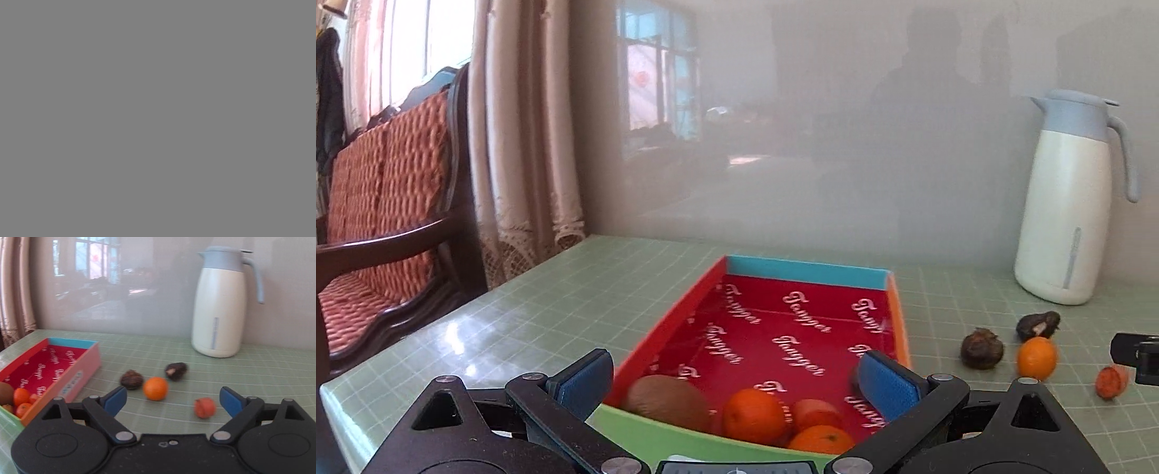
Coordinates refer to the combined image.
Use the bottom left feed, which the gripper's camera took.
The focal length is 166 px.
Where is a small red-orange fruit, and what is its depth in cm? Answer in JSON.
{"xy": [204, 407], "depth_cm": 20.6}
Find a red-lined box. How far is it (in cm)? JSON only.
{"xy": [73, 374], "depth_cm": 22.9}
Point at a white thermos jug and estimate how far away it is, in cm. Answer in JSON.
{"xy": [221, 305], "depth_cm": 32.9}
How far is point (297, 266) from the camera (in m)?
0.35
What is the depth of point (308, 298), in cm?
37.7
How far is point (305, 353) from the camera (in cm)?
40.6
